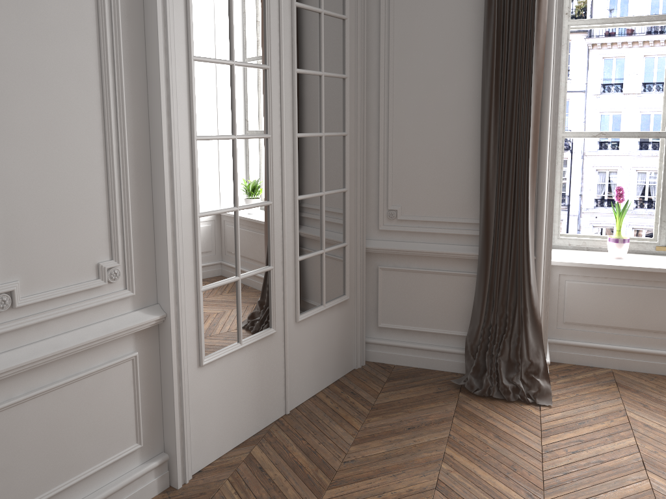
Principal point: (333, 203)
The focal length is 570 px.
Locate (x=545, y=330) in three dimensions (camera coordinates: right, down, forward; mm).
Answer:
(1274, 766, 3449)

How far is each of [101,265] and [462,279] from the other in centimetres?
220

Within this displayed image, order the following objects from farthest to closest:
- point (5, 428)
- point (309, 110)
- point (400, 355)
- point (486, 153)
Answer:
point (400, 355), point (486, 153), point (309, 110), point (5, 428)

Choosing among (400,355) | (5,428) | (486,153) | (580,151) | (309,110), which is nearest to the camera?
(5,428)

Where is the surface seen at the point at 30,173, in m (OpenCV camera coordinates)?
(-1.02, -0.10, 1.93)

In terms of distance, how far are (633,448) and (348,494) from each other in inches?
56.1

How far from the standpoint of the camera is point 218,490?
248 centimetres

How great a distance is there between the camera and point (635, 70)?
6255 millimetres

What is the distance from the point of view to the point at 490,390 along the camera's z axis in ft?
10.8

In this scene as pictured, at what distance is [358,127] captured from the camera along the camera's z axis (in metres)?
3.50

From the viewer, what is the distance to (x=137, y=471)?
7.73 feet

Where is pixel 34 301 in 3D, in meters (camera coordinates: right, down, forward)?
(-1.02, 0.34, 1.96)

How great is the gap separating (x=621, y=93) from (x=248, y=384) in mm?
5432

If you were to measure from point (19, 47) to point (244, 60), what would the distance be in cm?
101

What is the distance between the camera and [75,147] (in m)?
2.06

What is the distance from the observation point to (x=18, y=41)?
1866 millimetres

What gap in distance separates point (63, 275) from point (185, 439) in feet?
3.09

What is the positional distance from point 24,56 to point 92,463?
1516mm

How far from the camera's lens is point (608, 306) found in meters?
3.65

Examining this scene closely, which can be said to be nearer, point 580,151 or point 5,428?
point 5,428

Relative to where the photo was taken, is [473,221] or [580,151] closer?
[473,221]

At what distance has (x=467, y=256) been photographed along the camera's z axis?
3.52 meters

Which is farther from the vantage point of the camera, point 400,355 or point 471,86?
point 400,355
